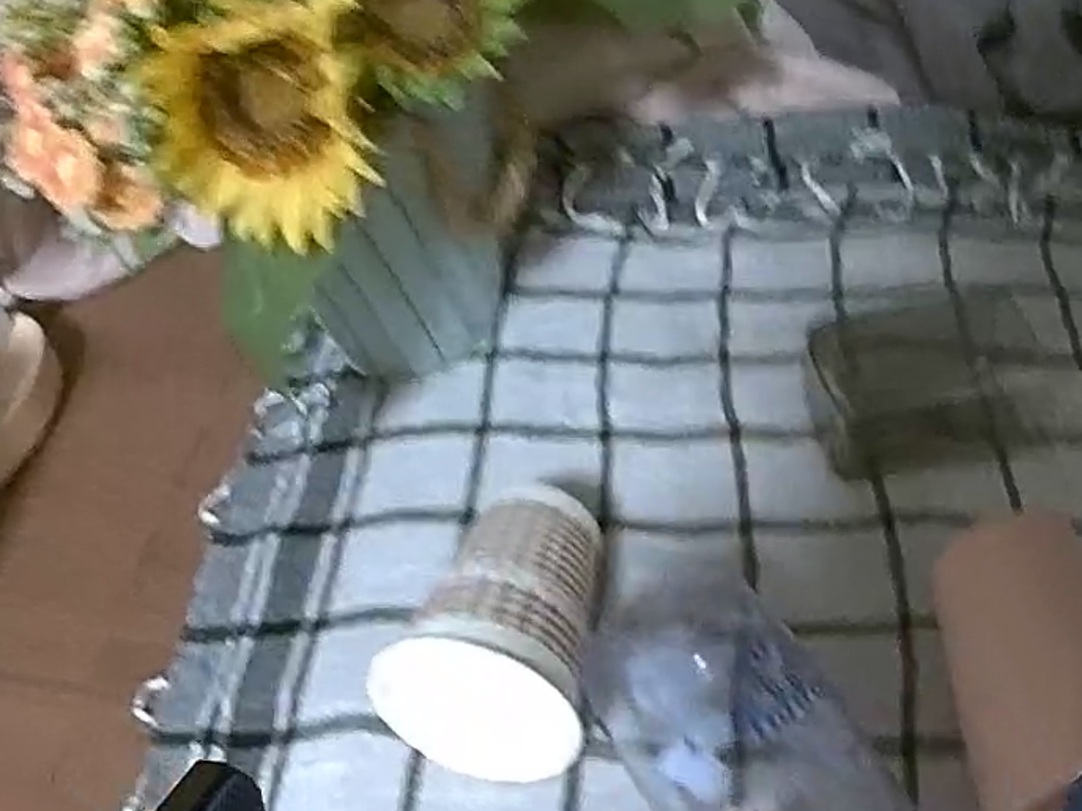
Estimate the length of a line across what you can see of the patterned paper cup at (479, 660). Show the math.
Physical size ≈ 10.0 cm
Edge pixels: (469, 775), (495, 502)
Apparent size = √((495 − 469)² + (775 − 502)²) = 274 px
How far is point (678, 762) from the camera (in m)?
0.277
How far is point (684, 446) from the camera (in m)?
0.440
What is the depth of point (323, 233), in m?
0.322
